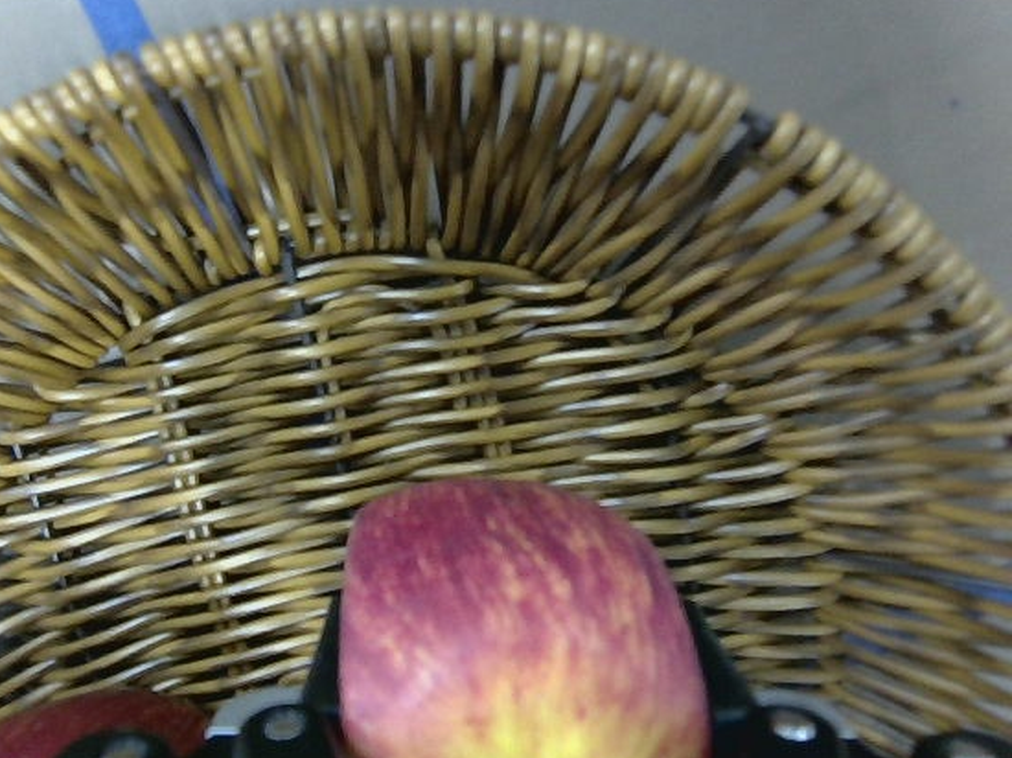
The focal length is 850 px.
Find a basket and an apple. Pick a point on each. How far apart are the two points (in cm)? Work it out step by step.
Basket: pixel (278, 269), depth ≈ 17.7 cm
Apple: pixel (519, 672), depth ≈ 10.9 cm
Offset across the image ≈ 7.4 cm
Depth offset = 17.7 - 10.9 = 6.8 cm
Straight-line distance = √(offset across the image² + depth offset²) = √(7.4² + 6.8²) = 10.0 cm
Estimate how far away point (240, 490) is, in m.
0.185
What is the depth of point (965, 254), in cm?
18.0
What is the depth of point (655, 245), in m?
0.171
